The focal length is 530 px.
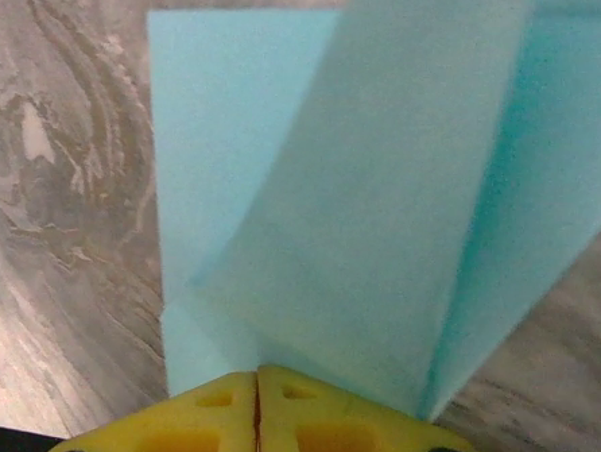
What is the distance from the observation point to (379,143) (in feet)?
0.224

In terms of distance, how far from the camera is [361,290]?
7.7 centimetres

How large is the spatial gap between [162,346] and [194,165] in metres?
0.050

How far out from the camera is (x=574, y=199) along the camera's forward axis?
0.055 meters

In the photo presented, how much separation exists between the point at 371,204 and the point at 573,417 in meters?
0.033

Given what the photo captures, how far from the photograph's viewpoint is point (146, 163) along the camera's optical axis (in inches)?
4.25

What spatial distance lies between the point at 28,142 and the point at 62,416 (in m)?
0.106

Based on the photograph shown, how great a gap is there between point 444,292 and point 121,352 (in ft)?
0.335

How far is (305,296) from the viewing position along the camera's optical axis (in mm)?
85

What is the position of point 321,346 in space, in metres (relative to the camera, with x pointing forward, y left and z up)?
(0.085, -0.003, -0.019)

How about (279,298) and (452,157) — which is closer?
(452,157)

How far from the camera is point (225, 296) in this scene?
0.100 metres

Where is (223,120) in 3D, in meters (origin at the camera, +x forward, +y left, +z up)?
(0.088, 0.013, 0.018)

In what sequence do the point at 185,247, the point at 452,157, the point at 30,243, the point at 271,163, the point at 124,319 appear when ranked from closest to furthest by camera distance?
the point at 452,157
the point at 271,163
the point at 185,247
the point at 124,319
the point at 30,243

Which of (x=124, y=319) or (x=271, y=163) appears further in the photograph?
(x=124, y=319)

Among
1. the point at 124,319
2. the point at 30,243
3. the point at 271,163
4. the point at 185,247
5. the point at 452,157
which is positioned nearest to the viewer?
the point at 452,157

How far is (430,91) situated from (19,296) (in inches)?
7.33

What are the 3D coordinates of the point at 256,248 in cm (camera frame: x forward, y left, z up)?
(9.1, 0.8, -0.4)

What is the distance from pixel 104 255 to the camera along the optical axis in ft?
0.436

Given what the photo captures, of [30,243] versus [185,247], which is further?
[30,243]

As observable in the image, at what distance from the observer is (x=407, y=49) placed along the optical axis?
0.062 meters

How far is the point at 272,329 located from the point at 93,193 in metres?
0.065

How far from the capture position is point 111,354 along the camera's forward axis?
146mm
